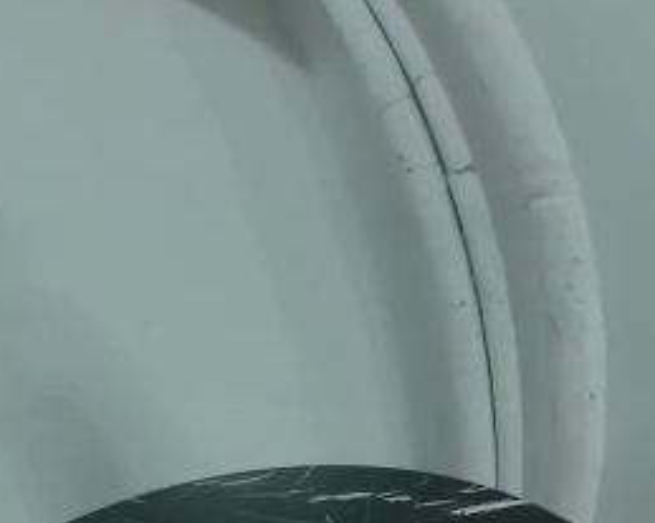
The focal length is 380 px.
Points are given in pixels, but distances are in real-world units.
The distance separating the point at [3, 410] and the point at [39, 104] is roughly 552 mm.
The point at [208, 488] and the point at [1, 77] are 819 mm apart.
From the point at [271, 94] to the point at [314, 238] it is 357 mm.
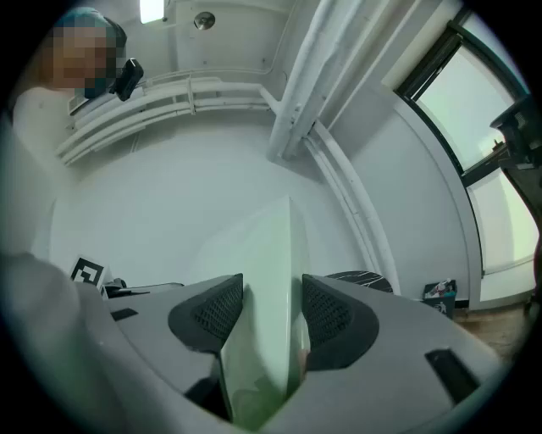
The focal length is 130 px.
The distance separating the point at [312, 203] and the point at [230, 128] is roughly 1312 mm.
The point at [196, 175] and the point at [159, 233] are 588 mm apart.
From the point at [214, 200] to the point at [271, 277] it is 1032 mm.
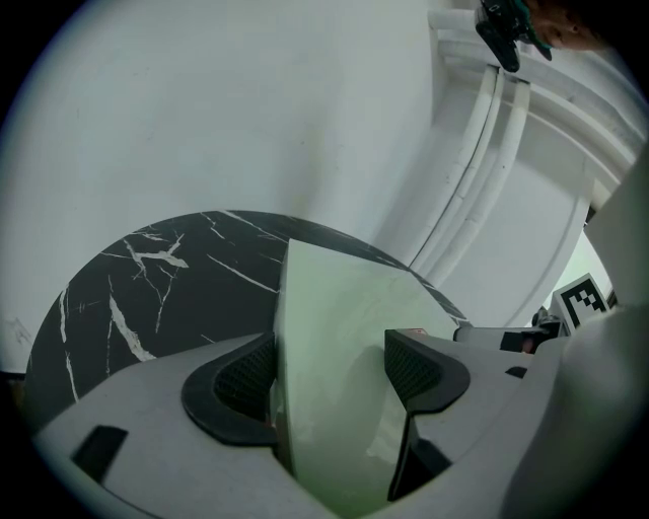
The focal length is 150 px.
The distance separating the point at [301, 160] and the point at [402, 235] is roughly 679 mm.
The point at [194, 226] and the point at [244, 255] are 128 mm apart.
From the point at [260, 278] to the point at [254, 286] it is 18 mm.
